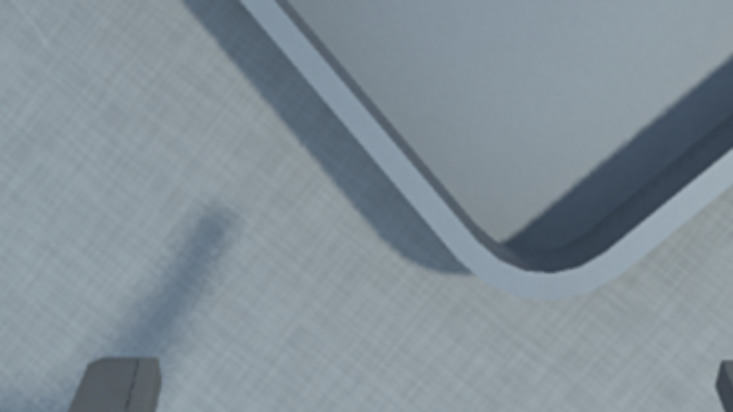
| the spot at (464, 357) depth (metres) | 0.36 |
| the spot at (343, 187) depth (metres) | 0.36 |
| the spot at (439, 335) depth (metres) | 0.36 |
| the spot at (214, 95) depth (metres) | 0.36 |
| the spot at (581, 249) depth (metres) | 0.33 |
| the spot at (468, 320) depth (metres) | 0.36 |
